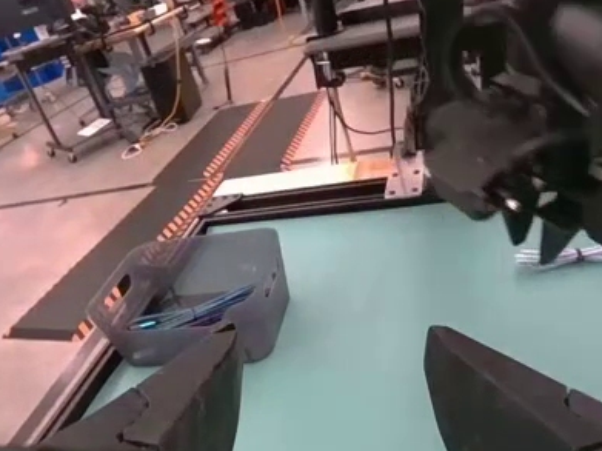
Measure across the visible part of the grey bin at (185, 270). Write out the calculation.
Real size ≈ 22.1 cm
Edge pixels: (89, 315), (289, 291)
Apparent size = √((289 - 89)² + (315 - 291)²) = 201 px
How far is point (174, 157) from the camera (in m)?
3.82
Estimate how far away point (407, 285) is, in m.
0.55
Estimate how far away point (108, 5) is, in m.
4.36
